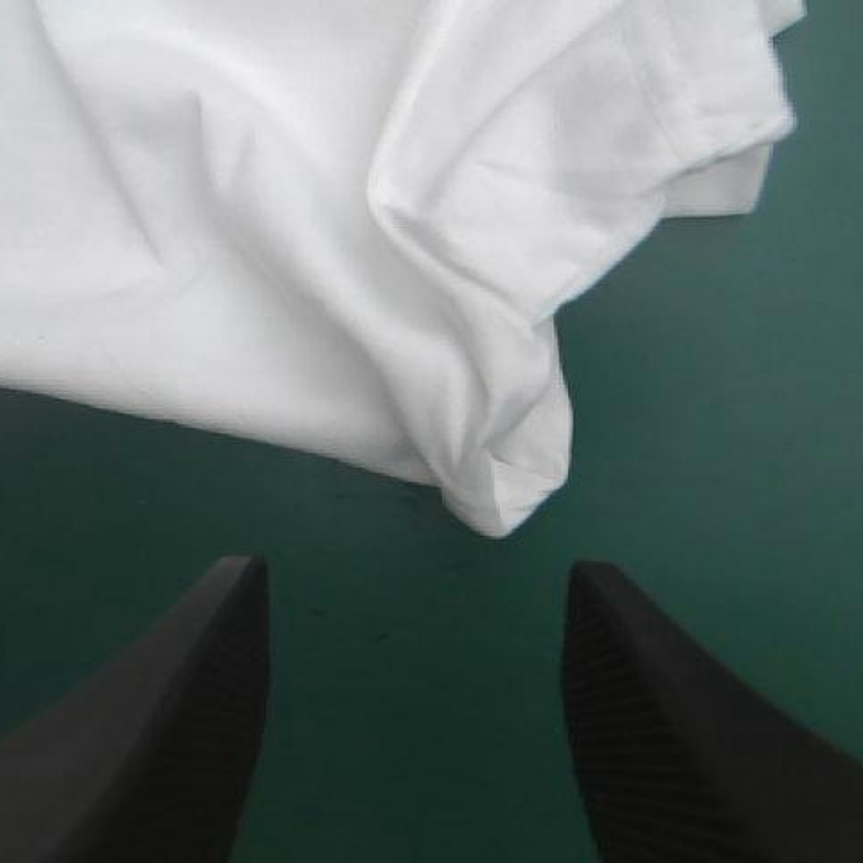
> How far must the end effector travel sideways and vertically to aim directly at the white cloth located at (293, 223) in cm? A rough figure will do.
Left: 3 cm, up: 3 cm
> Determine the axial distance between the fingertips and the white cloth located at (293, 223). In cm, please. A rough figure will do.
13 cm
